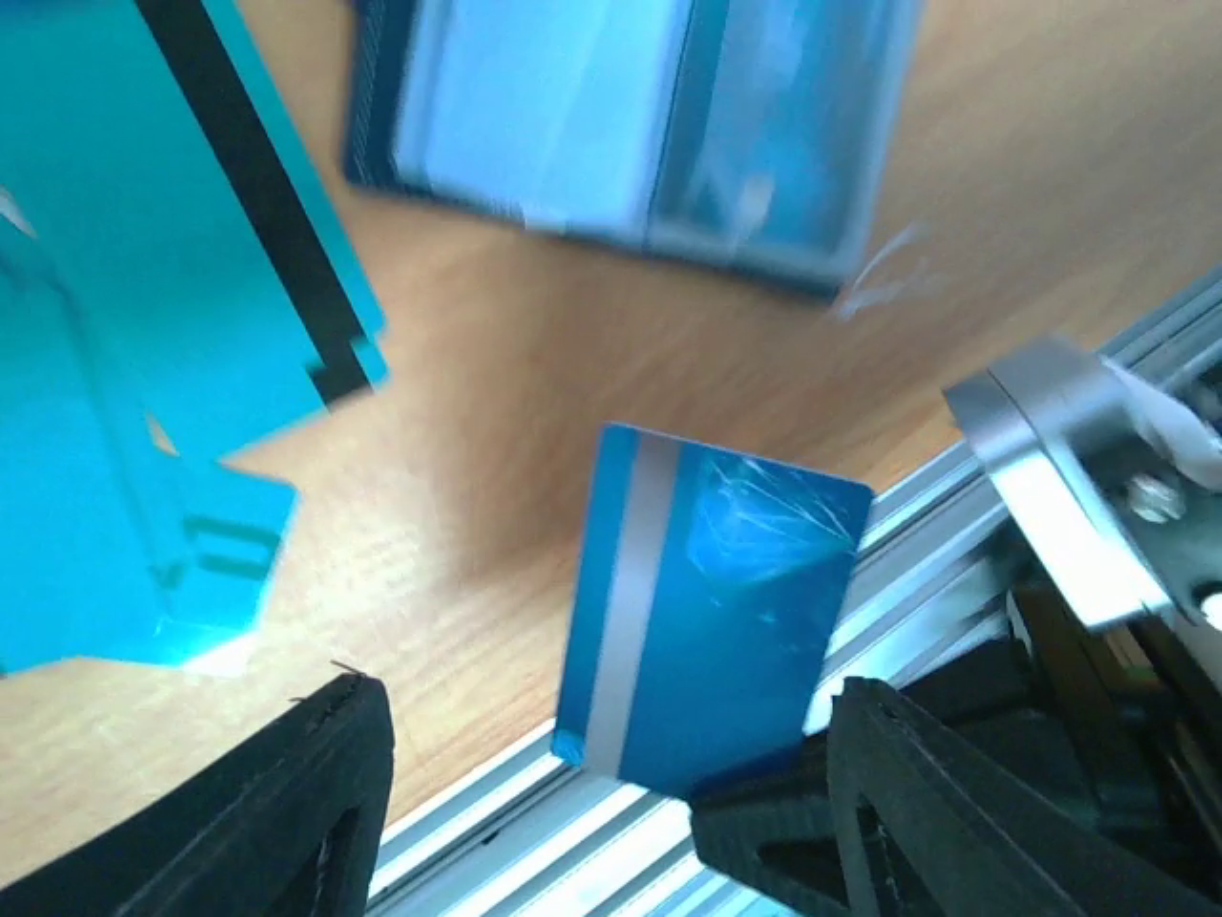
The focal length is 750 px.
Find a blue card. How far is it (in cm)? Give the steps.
Location: (718, 554)
Opposite edges: (578, 593), (824, 654)
Apparent size = sqrt((824 - 578)^2 + (654 - 593)^2) = 253 px
Real size: about 5.0 cm
Distance = focal length * real size / apparent size = 750 * 5.0 / 253 = 14.8 cm
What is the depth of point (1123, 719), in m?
0.133
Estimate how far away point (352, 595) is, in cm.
20.4
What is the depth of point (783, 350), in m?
0.245
